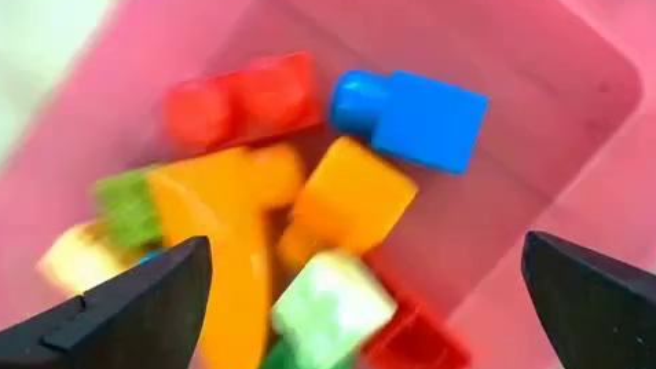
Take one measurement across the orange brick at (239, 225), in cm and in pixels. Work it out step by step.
Actual size ≈ 7.6 cm
Edges: (218, 153), (269, 329)
Apparent size = √((269 - 218)² + (329 - 153)²) = 183 px
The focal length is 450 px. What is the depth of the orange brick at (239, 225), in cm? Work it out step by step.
Distance from the camera = focal length · actual size / apparent size = 450 · 7.6 / 183 = 18.7 cm
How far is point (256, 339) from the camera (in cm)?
18.5
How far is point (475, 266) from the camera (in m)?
0.213
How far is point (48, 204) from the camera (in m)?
0.221
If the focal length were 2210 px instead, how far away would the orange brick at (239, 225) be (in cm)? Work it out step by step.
Distance from the camera = focal length · actual size / apparent size = 2210 · 7.6 / 183 = 91.8 cm
